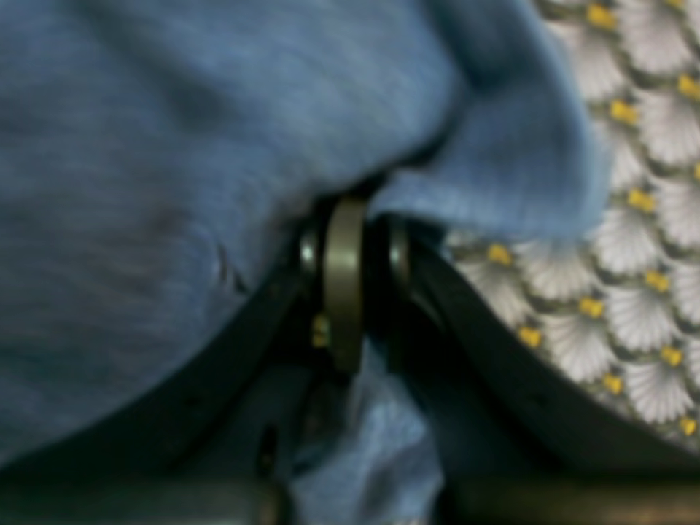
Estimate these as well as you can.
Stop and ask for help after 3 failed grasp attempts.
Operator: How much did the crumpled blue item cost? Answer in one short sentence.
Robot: I can't tell its price from a photo.
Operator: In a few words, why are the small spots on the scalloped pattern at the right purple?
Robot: They're yellow, not purple.
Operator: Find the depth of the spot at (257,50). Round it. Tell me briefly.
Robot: The depth at the spot at (257,50) is 0.10 meters.
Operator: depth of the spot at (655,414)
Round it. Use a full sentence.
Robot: The spot at (655,414) lies at roughly 0.13 meters from the camera.
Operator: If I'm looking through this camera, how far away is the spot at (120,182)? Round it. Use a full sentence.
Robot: From the lens, the spot at (120,182) is about 0.10 meters away.
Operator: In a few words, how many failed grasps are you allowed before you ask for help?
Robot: 3 failed attempts
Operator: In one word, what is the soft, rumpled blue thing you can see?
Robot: Cloth
